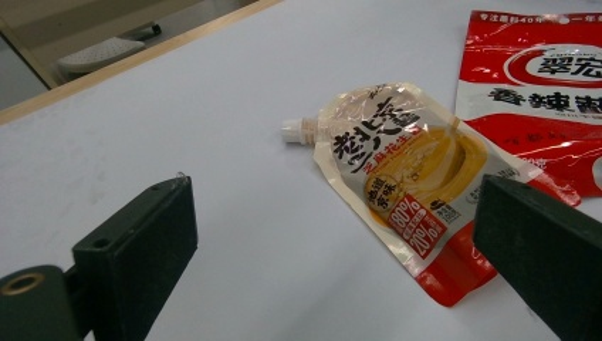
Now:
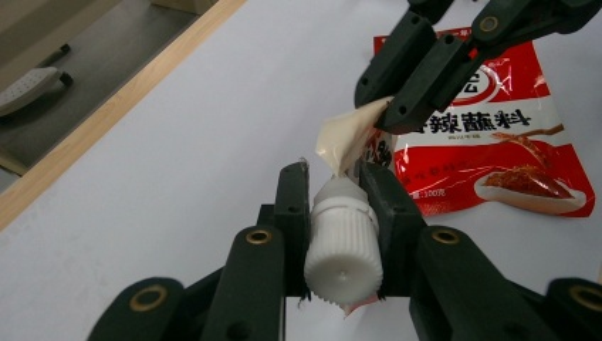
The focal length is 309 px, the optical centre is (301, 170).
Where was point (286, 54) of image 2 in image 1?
[365, 20]
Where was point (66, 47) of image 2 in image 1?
[156, 28]
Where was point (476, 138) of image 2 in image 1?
[597, 119]
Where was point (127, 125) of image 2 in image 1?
[183, 52]
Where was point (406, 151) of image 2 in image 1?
[493, 115]
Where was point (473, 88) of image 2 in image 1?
[596, 73]
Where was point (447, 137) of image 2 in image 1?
[554, 113]
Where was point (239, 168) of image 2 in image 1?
[284, 104]
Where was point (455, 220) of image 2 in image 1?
hidden
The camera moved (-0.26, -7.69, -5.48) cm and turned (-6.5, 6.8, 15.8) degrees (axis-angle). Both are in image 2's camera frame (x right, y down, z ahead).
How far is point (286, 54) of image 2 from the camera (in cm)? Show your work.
In image 1: (365, 20)
Lens distortion: small
With the camera's turn undone = (365, 20) rotated by (6.5, -6.8, -15.8) degrees = (281, -32)
Parallax in y = -32 - 54 = -86 px
Pixels from centre = -32 - 170 = -202 px
Depth = (focal length * move down - pixels from centre * move ahead) / parallax = (309 * (-7.69) - (-202) * (-5.48)) / (-86) = (-2376.21 - 1106.96) / (-86) = -3483.17 / (-86) = 40.5 cm
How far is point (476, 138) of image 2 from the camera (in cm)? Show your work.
In image 1: (597, 119)
Lens distortion: small
With the camera's turn undone = (597, 119) rotated by (6.5, -6.8, -15.8) degrees = (516, 19)
Parallax in y = 19 - 138 = -119 px
Pixels from centre = 19 - 170 = -151 px
Depth = (focal length * move down - pixels from centre * move ahead) / parallax = (309 * (-7.69) - (-151) * (-5.48)) / (-119) = (-2376.21 - 827.48) / (-119) = -3203.69 / (-119) = 26.9 cm
